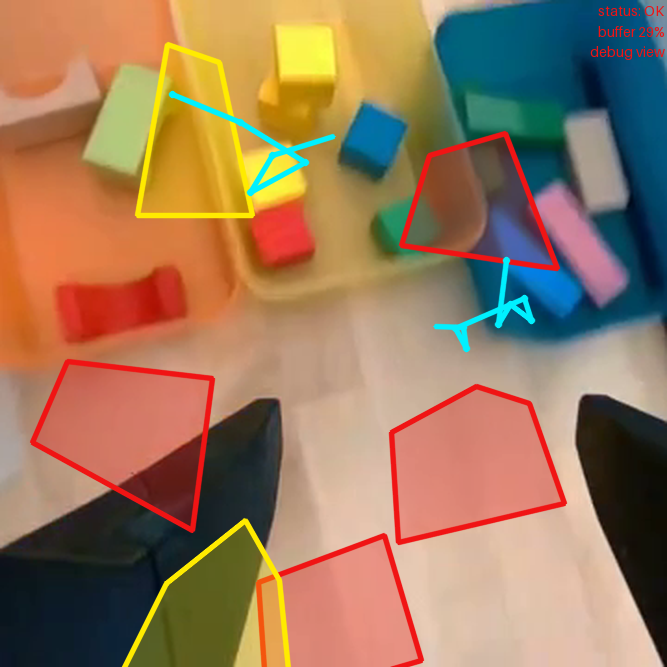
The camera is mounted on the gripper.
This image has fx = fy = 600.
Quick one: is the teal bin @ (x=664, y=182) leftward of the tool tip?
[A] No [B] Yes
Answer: [A]
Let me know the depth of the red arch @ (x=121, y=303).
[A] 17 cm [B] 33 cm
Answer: [B]
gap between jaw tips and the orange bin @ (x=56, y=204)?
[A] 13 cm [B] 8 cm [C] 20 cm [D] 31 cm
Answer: [D]
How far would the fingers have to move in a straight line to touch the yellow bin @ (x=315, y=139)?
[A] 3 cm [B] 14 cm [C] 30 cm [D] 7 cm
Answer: [C]
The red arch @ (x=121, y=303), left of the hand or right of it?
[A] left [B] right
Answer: [A]
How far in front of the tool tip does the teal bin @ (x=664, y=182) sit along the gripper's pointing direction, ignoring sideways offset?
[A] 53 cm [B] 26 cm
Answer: [B]
